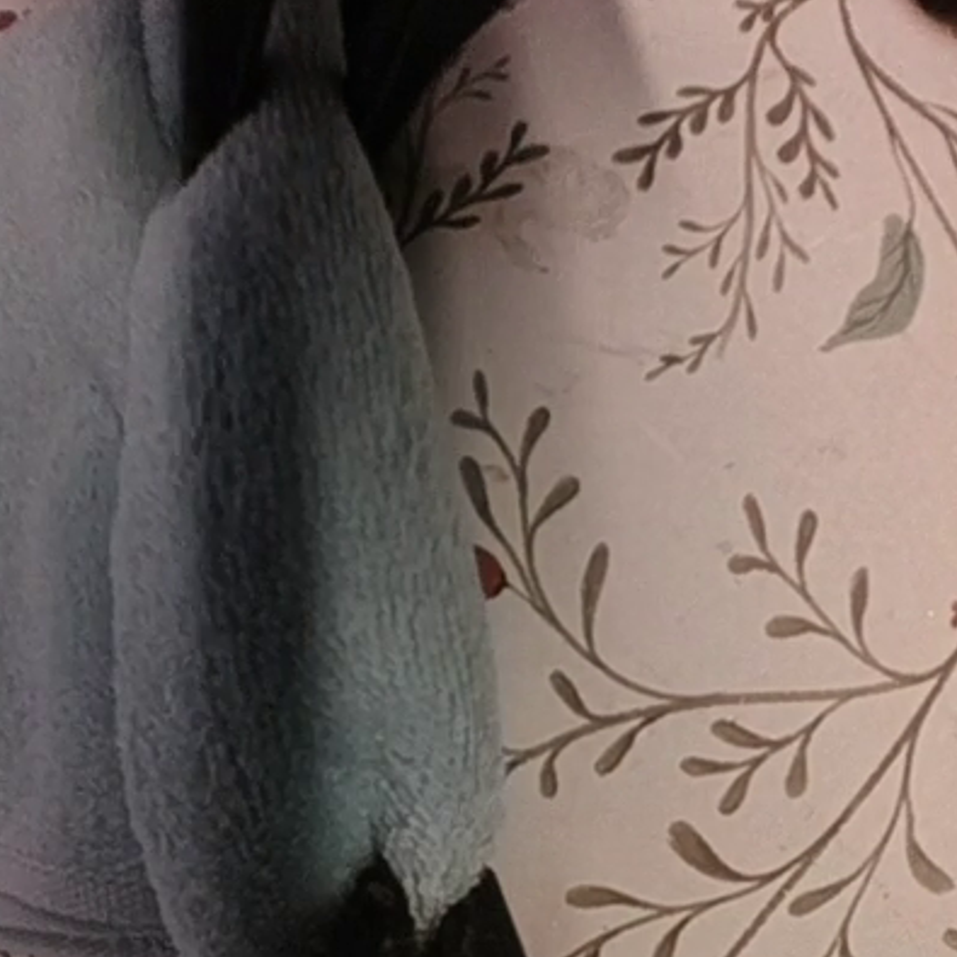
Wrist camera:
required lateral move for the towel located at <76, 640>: left
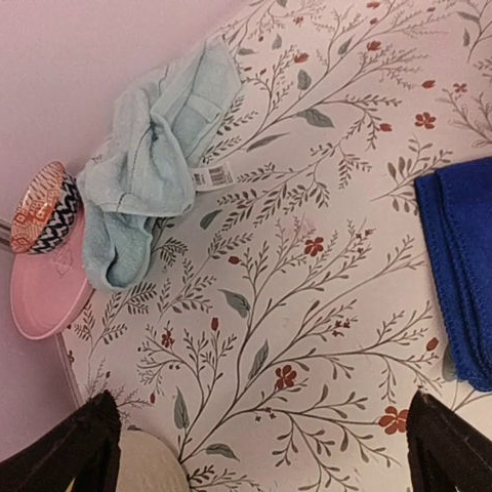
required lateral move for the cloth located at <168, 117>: left
